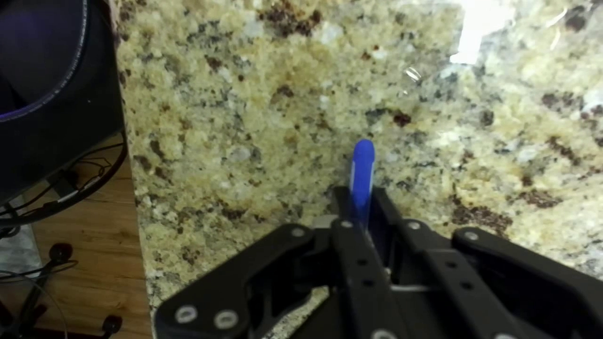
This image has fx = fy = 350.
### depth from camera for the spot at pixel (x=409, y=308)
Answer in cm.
8.9 centimeters

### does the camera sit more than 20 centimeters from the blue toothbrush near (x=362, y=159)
no

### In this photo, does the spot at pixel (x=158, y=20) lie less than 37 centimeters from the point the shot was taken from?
yes

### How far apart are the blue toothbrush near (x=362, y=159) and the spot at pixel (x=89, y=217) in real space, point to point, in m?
1.330 meters

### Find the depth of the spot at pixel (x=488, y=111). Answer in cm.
15.3 centimeters

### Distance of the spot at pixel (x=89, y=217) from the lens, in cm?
121.8 centimeters

